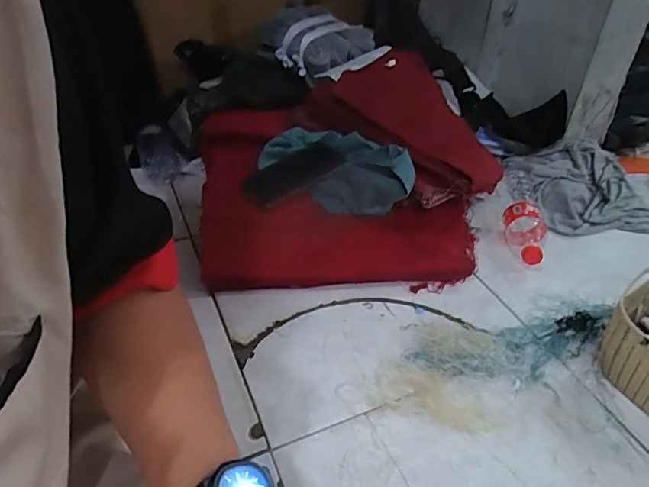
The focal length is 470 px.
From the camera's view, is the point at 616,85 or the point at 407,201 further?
the point at 616,85

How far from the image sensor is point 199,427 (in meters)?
0.299

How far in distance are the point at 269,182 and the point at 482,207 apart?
1.434ft

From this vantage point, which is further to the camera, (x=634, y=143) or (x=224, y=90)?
(x=634, y=143)

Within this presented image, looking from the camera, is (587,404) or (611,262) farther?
(611,262)

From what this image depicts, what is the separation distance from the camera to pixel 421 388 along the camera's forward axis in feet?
1.956

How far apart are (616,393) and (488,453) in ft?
0.644

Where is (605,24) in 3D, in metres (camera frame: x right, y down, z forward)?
(0.489, -0.382, 0.820)

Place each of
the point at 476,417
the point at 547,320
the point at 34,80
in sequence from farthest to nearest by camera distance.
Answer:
the point at 547,320 → the point at 476,417 → the point at 34,80

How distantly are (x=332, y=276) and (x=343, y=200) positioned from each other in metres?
0.119

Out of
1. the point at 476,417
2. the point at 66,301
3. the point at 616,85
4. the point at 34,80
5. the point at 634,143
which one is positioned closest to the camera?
the point at 34,80

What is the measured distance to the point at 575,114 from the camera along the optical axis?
37.82 inches

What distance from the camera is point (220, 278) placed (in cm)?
71.2

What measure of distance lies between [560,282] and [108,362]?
68.3 cm

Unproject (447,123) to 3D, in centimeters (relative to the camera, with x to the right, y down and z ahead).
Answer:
(22.4, -21.9, 86.0)

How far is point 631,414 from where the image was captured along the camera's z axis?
1.888 feet

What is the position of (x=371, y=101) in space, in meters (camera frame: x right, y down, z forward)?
(0.091, -0.274, 0.914)

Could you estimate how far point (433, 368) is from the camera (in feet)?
2.031

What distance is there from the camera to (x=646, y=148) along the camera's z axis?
49.29 inches

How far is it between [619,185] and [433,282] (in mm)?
478

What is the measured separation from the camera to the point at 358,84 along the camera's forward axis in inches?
35.69

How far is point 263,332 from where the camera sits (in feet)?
2.153

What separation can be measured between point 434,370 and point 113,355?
42.6cm
